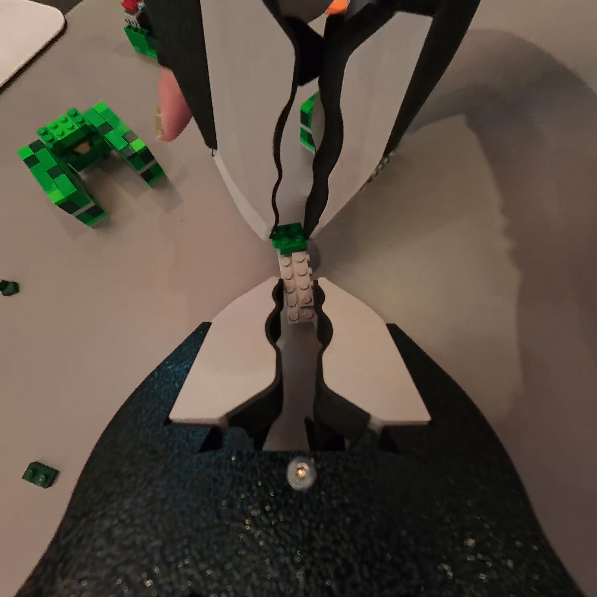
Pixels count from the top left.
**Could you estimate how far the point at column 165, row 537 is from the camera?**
4.1 cm

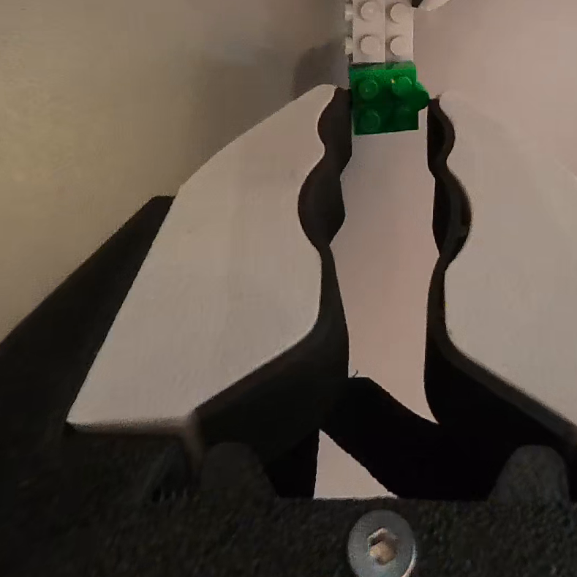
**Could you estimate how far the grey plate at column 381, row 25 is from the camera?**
13.2 cm

